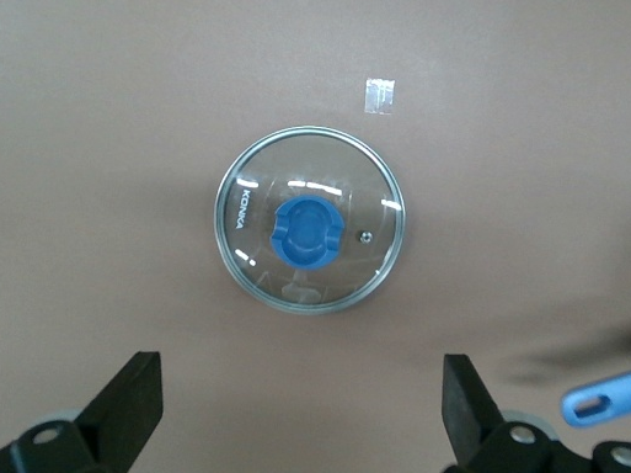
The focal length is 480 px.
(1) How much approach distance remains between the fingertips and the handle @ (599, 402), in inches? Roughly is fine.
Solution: Close to 7 inches.
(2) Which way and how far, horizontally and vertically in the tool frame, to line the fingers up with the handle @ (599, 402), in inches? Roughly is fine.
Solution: The gripper should go 8 inches right and 5 inches down.
